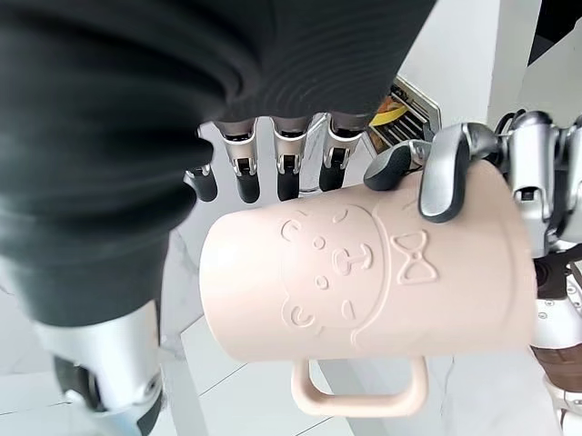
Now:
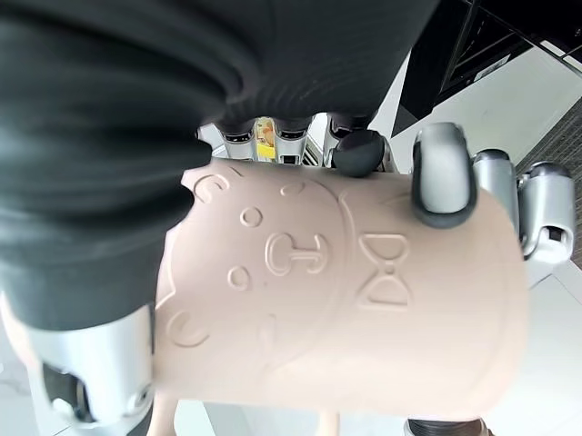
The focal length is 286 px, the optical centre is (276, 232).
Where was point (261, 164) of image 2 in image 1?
moved
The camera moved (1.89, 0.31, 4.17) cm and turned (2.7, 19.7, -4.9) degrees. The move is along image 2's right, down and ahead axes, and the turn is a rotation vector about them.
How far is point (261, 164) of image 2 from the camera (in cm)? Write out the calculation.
Same point in image 1: it moved, so can't triangulate
Estimated depth ~ 10.4 cm
